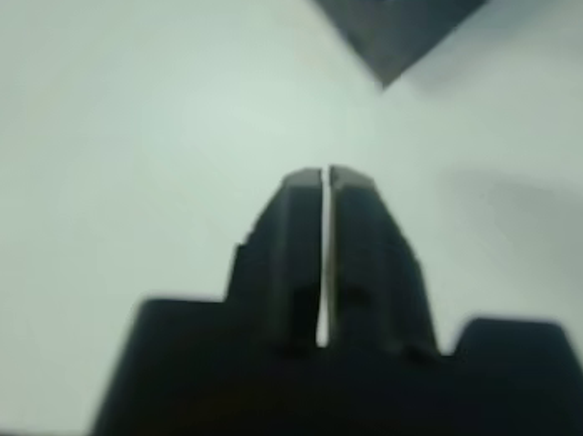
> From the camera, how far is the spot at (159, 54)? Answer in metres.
0.198 metres
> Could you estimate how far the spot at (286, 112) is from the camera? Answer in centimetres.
18.4 centimetres
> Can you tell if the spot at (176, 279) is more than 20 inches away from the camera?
no
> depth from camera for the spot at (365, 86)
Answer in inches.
6.6 inches
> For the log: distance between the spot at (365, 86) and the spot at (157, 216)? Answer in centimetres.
12.4 centimetres
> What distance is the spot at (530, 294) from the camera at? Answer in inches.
6.8 inches
